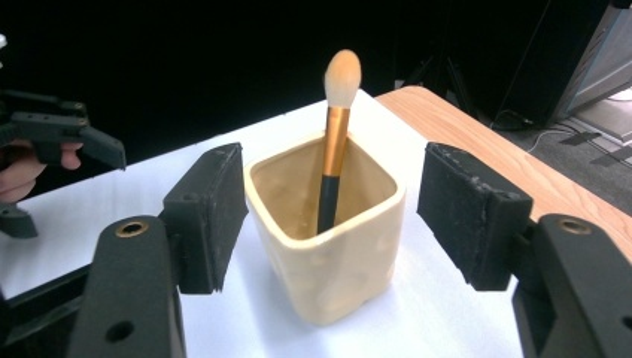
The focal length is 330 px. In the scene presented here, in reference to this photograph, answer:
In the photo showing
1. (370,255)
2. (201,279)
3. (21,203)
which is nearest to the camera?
(201,279)

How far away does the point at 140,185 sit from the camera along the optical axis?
1.215 ft

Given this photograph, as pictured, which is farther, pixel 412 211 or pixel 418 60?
pixel 418 60

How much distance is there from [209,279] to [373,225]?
0.114 metres

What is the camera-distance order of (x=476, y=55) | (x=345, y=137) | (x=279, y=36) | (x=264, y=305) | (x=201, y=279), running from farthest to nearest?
1. (x=476, y=55)
2. (x=279, y=36)
3. (x=264, y=305)
4. (x=345, y=137)
5. (x=201, y=279)

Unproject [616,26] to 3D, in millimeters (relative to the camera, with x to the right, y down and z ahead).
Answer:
(1036, -525, 1113)

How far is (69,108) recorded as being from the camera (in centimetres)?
26.5

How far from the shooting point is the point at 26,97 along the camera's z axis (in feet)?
0.830

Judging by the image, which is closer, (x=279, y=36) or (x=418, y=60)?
(x=279, y=36)

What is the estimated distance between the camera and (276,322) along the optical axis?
0.246 m

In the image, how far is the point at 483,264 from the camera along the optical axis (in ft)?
0.258

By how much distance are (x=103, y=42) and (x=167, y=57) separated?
16.2 cm

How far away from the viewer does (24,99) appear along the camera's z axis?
0.827ft

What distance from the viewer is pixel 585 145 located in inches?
52.47

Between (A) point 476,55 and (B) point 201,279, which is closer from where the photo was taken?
(B) point 201,279

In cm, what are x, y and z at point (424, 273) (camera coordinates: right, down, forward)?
(8.9, 7.8, 26.4)

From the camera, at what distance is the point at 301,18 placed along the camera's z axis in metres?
1.111

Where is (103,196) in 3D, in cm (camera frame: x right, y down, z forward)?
(-23.9, 2.0, 36.3)

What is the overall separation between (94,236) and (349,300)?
0.266m

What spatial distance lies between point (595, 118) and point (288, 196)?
176.8 centimetres

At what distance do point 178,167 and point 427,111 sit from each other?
343 mm

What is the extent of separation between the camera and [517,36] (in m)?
1.109

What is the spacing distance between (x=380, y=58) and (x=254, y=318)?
1363 millimetres
